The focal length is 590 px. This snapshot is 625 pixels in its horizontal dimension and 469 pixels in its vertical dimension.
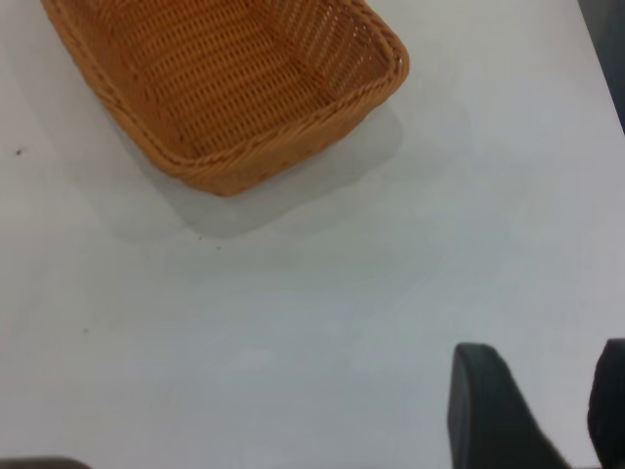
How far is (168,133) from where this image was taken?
0.471 meters

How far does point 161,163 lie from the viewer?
0.375m

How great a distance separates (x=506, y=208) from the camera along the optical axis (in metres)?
0.477

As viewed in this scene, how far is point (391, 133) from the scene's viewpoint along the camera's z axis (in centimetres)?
50.7

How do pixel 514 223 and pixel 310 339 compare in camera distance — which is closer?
pixel 310 339

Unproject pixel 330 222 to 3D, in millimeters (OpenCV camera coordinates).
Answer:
(18, -13, 468)

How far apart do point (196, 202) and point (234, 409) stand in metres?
0.165

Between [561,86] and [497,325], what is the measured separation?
23.8 cm

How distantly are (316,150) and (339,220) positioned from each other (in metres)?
0.057

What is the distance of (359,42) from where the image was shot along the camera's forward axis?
44.9 centimetres

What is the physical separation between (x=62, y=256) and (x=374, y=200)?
0.801 ft

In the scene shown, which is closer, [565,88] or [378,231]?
[378,231]

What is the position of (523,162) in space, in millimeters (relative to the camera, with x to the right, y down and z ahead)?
(180, -64, 496)

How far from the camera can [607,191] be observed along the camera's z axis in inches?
19.09

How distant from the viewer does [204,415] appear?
1.317ft

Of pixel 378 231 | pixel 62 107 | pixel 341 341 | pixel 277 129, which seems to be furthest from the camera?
pixel 62 107

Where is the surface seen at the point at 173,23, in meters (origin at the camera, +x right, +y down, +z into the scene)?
(-0.119, -0.192, 0.533)

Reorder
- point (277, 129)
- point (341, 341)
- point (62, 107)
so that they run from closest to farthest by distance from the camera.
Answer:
point (277, 129) < point (341, 341) < point (62, 107)

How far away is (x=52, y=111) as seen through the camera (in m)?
0.506

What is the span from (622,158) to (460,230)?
15.7 centimetres

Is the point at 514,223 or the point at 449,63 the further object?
the point at 449,63

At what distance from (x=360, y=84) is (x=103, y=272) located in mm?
241

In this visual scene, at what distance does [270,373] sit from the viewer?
415 mm
